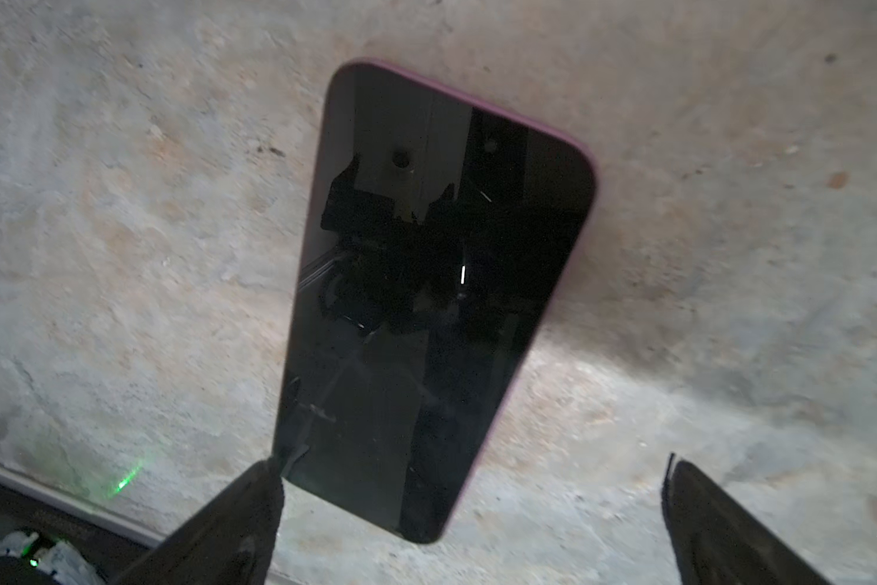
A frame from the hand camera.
The glossy black pink-rimmed phone seen at (452, 198) — how wide is it in reality (cm)?

~7.6 centimetres

depth of the glossy black pink-rimmed phone seen at (452, 198)
(Unit: cm)

~10.8 centimetres

